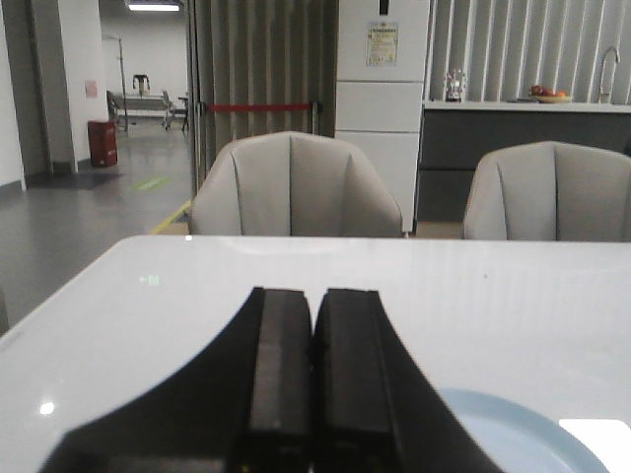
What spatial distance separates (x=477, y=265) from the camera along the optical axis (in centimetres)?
78.8

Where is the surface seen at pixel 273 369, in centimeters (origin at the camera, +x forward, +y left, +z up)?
(8.4, 0.7, -2.7)

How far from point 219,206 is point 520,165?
687mm

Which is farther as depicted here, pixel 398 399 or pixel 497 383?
pixel 497 383

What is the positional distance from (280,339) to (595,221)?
1161 millimetres

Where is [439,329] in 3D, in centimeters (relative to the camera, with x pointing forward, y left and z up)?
(57.6, -14.6, -13.7)

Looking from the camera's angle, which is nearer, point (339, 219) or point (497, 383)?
point (497, 383)

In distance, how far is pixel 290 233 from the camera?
47.37 inches

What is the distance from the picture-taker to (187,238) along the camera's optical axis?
2.957 feet

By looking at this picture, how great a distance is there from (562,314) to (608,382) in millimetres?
154

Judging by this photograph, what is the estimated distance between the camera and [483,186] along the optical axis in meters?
1.066

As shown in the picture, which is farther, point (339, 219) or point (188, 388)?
point (339, 219)

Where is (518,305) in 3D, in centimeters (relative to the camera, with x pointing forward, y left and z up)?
(64.2, -26.6, -12.1)

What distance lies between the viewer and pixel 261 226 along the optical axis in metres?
1.169

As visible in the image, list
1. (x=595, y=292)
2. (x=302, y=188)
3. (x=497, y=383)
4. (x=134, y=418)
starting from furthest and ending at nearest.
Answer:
1. (x=302, y=188)
2. (x=595, y=292)
3. (x=497, y=383)
4. (x=134, y=418)

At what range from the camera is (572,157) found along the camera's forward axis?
3.641 ft

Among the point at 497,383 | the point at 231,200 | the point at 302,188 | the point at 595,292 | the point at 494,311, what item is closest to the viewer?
the point at 497,383

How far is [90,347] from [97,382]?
0.076m

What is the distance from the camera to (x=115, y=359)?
1.646 ft

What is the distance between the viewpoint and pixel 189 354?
1.680 ft

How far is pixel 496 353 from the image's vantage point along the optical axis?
52.6 centimetres

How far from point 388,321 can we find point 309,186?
1.092 m

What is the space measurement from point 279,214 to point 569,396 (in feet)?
2.702
